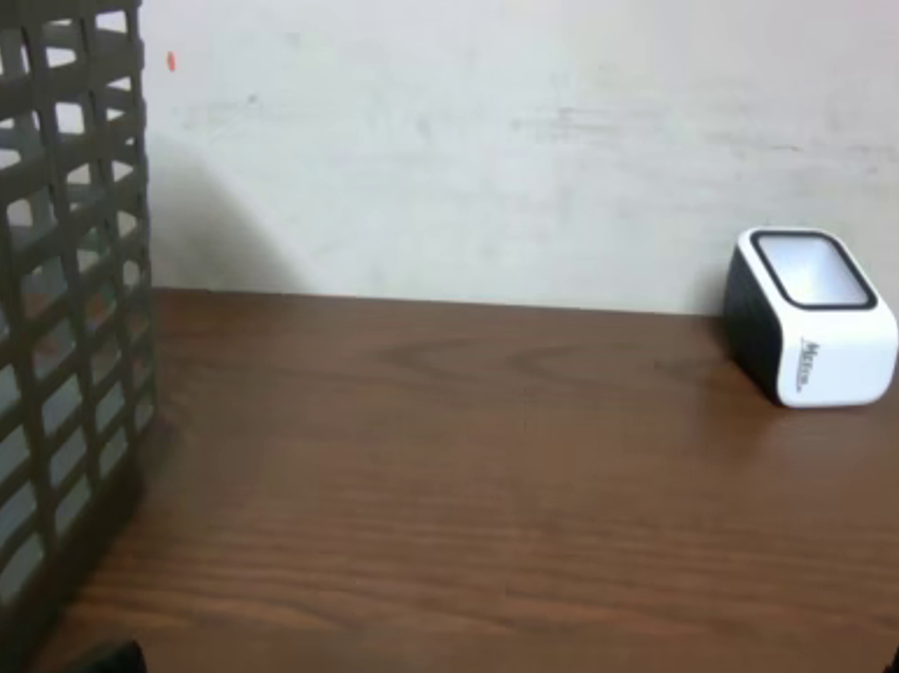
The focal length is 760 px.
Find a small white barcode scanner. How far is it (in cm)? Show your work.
Pixel: (813, 329)
Edges: (725, 317), (893, 317)
Span in the image = 893 - 725 = 168 px
Actual span ~ 11.3 cm
Depth = focal length * actual span / span in the image = 760 * 11.3 / 168 = 51.1 cm
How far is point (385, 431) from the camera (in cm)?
44.9
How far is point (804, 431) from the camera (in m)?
0.488
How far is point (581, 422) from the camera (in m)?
0.475
